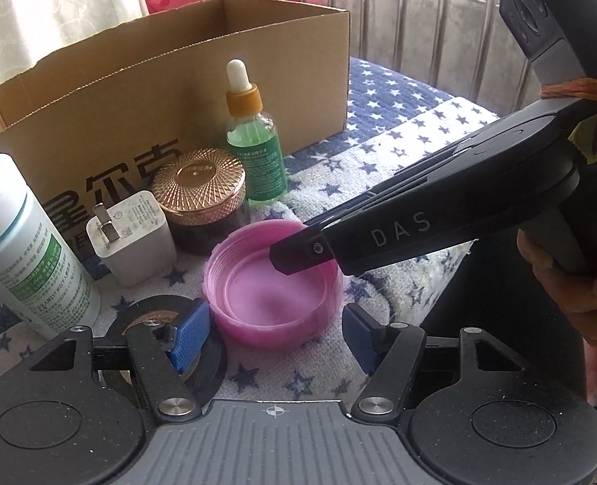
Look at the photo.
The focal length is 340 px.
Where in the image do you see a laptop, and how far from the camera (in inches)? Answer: Not found
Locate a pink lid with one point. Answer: (274, 286)
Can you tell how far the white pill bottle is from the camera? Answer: 4.1 in
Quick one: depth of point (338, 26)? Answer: 8.5 in
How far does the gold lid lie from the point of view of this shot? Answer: 7.0 in
